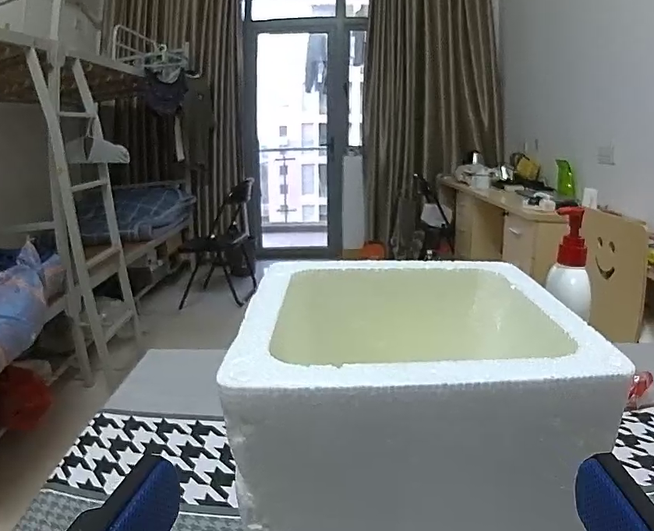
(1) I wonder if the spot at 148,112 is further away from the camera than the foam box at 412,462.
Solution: Yes
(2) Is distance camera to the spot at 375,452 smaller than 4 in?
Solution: No
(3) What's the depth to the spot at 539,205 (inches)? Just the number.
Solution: 72.3
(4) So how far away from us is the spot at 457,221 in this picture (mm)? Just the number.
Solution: 3012
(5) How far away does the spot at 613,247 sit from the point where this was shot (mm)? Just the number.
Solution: 1117
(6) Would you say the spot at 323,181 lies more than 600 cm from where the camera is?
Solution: No
